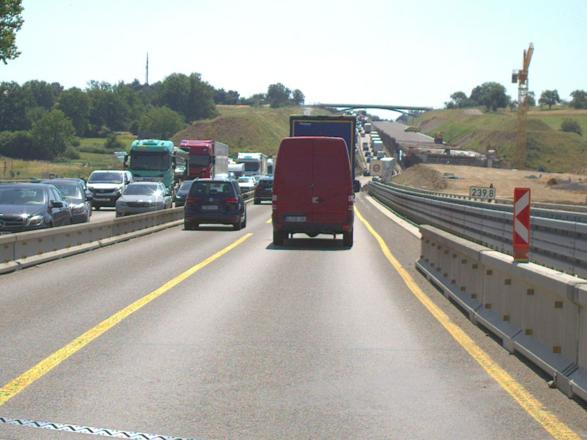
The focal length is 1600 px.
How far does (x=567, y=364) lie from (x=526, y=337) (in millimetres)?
2145

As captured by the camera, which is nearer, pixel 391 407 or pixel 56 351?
pixel 391 407

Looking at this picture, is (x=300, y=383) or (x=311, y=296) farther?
(x=311, y=296)

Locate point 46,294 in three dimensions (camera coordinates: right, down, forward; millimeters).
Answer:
(-3275, 977, 21127)

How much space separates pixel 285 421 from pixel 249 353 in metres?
3.92

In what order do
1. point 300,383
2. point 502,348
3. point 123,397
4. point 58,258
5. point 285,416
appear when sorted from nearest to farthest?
1. point 285,416
2. point 123,397
3. point 300,383
4. point 502,348
5. point 58,258

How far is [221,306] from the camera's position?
19760 millimetres

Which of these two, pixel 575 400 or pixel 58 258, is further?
pixel 58 258

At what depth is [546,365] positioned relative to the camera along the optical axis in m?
13.1

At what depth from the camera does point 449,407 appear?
1111 centimetres

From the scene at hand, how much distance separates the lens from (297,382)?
40.7ft

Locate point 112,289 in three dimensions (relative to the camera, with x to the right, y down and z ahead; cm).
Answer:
(-254, 97, 2234)

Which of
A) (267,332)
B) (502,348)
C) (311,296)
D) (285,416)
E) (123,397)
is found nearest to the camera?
(285,416)

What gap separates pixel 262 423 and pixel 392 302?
35.1ft

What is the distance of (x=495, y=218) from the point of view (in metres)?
32.5

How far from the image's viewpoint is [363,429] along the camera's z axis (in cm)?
992

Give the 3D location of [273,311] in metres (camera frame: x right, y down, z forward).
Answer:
(-0.24, 1.09, 19.04)

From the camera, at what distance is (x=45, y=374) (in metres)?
12.4

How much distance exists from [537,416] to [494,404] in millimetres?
651

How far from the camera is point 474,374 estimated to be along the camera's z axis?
13.1 m

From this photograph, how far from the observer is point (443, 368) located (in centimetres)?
1348

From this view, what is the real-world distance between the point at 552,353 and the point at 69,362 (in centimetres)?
400

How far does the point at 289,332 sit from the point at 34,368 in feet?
13.5
